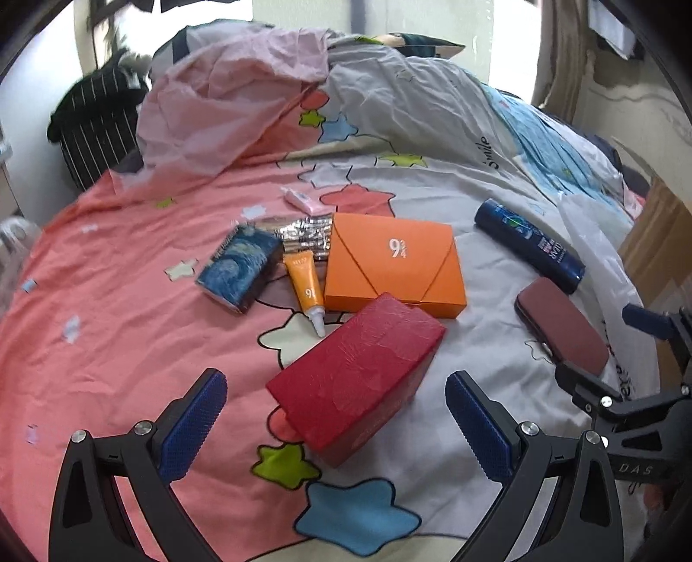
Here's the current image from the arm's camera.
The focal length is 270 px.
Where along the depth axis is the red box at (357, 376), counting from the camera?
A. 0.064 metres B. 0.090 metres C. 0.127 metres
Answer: B
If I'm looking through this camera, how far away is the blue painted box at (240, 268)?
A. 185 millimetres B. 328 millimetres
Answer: A
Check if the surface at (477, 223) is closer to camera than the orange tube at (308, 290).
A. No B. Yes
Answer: A
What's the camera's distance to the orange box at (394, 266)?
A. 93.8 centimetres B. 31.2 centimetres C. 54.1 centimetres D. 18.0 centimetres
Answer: D
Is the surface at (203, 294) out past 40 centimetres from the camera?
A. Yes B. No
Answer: B
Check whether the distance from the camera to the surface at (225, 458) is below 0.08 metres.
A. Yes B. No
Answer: B
